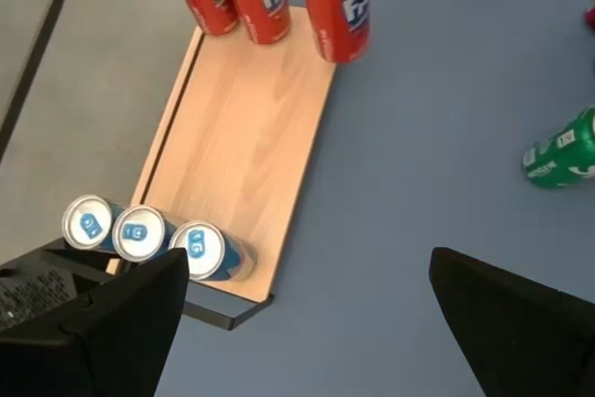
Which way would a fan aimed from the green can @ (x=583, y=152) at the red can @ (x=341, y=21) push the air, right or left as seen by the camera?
Left.

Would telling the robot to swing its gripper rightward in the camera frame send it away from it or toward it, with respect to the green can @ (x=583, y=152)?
Toward it.

